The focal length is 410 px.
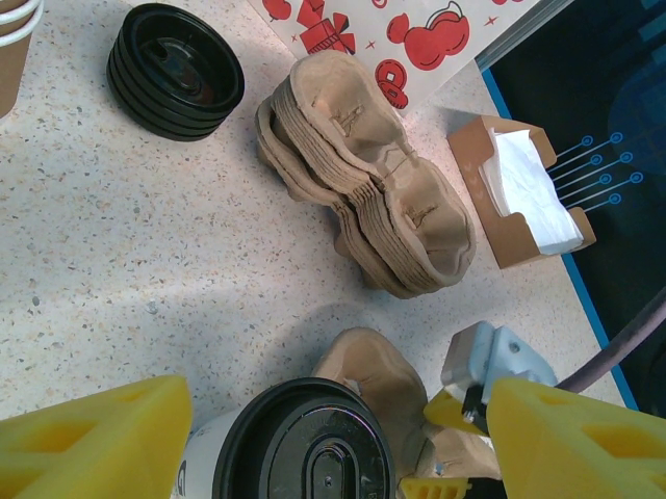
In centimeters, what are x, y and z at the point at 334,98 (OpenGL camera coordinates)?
(0.1, 13.3, -35.7)

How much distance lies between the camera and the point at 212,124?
305 mm

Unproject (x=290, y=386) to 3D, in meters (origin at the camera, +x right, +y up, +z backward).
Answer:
(-0.019, -0.063, -0.185)

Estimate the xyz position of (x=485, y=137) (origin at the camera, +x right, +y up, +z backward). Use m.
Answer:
(0.203, 0.148, -0.537)

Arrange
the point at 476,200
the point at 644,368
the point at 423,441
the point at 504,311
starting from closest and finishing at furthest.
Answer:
1. the point at 423,441
2. the point at 504,311
3. the point at 476,200
4. the point at 644,368

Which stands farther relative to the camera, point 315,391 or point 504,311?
point 504,311

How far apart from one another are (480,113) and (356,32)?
36.8 cm

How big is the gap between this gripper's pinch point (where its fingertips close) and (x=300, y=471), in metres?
0.091

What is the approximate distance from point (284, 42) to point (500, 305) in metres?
0.407

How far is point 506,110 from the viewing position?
31.09 inches

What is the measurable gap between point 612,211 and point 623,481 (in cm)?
75.5

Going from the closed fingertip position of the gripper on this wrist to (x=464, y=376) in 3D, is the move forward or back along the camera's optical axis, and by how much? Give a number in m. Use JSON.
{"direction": "forward", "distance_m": 0.112}

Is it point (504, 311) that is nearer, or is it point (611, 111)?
point (504, 311)

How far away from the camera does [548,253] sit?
55.1cm

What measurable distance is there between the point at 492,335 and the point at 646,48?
2.184 ft

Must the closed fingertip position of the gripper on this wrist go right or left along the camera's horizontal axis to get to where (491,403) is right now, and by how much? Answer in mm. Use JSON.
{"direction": "right", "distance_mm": 34}

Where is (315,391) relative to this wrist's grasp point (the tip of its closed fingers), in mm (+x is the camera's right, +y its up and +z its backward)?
(-9, -33, -97)

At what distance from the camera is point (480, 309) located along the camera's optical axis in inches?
19.05

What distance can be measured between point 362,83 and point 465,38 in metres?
0.104

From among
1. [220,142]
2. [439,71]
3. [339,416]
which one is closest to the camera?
[339,416]

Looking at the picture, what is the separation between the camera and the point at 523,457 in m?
0.076

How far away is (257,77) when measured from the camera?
0.404m

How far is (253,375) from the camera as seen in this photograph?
0.293 metres

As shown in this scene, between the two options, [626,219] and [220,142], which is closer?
[220,142]

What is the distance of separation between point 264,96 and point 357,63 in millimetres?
109

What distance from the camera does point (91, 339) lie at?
0.241 m

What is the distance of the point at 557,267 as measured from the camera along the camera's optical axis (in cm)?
65.1
